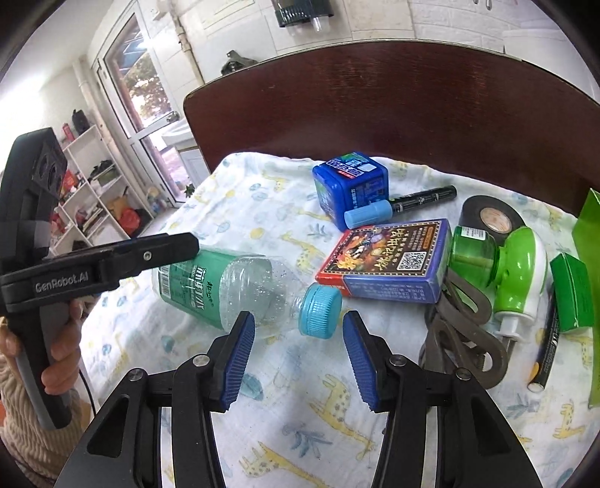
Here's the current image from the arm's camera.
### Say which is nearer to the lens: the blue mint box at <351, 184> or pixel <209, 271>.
Pixel <209, 271>.

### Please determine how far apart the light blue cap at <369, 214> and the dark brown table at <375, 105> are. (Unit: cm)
About 12.8 centimetres.

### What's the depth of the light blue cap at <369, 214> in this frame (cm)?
About 18.8 centimetres.

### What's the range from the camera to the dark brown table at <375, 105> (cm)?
About 19.9 centimetres.

